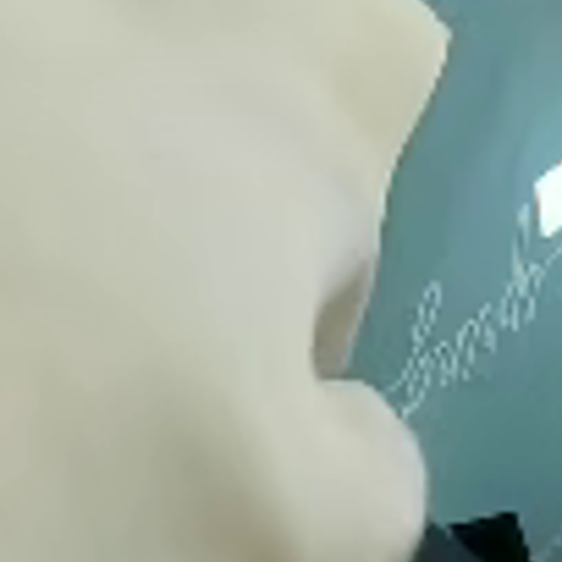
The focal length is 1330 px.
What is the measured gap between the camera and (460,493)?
17.64 inches

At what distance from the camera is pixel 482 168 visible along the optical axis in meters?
0.438

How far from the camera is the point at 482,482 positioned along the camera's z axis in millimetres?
459

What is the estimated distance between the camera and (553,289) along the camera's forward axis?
487mm

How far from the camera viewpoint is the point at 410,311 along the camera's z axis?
0.413 m

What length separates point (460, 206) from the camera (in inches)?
16.93

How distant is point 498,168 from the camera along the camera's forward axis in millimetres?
446

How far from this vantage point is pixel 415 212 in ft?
1.346
